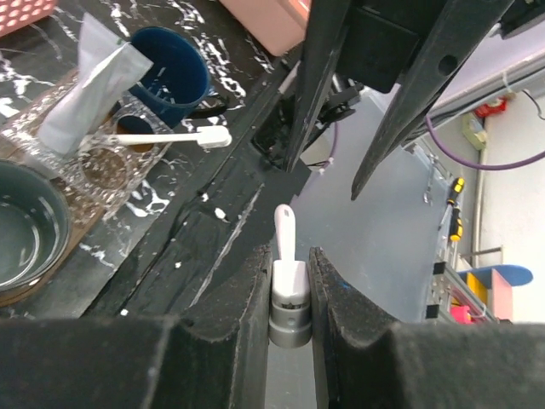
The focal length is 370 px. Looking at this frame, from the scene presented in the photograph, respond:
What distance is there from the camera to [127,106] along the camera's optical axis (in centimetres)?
33.8

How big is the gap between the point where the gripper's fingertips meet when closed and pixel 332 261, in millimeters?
467

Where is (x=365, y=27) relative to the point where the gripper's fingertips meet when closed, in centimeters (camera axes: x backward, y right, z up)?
(-4.3, 4.2, 11.3)

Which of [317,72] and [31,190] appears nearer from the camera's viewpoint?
[317,72]

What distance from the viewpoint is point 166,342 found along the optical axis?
34 millimetres

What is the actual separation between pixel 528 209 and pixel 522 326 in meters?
3.13

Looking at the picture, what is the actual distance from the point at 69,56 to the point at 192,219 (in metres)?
0.23

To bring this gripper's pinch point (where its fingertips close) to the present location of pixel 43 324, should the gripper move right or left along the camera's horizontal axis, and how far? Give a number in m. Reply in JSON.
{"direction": "left", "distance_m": 0.028}

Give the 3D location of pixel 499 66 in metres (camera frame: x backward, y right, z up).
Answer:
(-0.686, 0.442, 0.268)

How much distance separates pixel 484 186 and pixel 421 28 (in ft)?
10.81

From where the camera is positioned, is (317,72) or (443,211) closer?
(317,72)

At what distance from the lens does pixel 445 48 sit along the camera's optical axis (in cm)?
16.2

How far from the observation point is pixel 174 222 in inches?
18.01

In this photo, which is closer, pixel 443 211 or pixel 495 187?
pixel 443 211

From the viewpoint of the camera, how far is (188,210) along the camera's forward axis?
1.548ft

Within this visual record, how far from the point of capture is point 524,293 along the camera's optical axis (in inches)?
86.52

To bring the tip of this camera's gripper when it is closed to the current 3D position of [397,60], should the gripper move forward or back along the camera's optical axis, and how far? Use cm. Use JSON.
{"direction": "forward", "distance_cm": 5.1}

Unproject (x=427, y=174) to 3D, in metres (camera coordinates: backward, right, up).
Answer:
(-0.891, 0.384, 0.075)

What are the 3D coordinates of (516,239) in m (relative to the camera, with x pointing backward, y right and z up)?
(-2.475, 1.724, -0.244)

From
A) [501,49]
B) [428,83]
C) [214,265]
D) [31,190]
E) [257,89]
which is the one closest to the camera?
[428,83]

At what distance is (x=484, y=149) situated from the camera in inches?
130.14

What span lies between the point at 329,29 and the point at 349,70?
0.164ft

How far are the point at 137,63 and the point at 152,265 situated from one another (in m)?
0.23

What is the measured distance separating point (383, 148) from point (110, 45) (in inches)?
7.95

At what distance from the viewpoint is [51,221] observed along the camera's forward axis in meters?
0.29

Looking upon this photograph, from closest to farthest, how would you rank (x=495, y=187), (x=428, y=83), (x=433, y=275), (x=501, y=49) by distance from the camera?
(x=428, y=83) < (x=501, y=49) < (x=433, y=275) < (x=495, y=187)

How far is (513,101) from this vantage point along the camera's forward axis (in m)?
3.42
